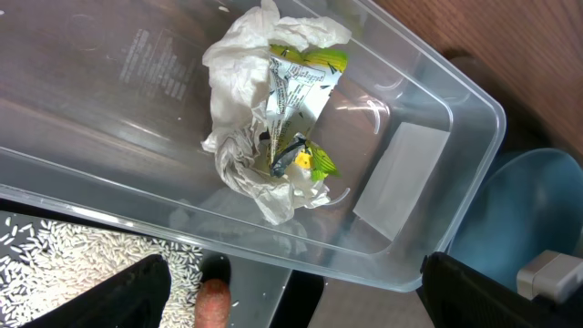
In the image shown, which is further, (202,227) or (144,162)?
(144,162)

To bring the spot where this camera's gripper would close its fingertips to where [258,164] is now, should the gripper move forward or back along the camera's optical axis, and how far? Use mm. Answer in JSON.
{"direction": "forward", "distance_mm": 89}

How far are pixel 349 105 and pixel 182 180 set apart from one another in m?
0.147

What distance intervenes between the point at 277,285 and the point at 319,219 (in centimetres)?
7.3

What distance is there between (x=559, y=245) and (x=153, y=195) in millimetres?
472

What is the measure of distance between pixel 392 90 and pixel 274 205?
0.426 feet

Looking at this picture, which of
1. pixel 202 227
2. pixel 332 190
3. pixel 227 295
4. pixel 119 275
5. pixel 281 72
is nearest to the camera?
pixel 119 275

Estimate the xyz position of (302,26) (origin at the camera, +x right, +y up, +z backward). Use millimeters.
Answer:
(5, 77, -165)

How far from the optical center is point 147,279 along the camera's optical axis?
82 millimetres

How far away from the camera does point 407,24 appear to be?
0.253 meters

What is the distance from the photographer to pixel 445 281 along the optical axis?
80 mm

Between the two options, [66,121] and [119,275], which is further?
[66,121]

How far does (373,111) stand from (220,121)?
0.442 feet

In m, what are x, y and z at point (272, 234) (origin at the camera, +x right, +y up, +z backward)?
(-0.013, -0.043, -0.180)

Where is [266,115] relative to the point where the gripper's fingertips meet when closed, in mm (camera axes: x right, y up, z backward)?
(-15, 63, -79)

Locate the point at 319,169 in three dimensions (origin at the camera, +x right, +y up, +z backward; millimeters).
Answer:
(17, -3, -194)

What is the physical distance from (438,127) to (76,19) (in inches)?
9.75

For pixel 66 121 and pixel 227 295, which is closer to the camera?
pixel 66 121

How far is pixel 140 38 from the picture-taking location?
0.614 ft

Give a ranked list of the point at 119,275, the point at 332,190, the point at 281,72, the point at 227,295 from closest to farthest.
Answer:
1. the point at 119,275
2. the point at 281,72
3. the point at 227,295
4. the point at 332,190

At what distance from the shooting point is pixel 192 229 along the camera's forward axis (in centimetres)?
13.8

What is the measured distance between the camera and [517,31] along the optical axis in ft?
0.967

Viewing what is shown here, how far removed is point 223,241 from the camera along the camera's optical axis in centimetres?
14.0

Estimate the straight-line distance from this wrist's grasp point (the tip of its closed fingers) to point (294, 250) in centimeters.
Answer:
7.7

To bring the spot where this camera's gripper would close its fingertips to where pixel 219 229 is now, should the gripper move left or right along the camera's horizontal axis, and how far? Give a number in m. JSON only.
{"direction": "left", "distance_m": 0.037}

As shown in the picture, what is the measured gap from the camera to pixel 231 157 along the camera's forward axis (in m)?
0.181

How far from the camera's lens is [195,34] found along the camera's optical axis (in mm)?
197
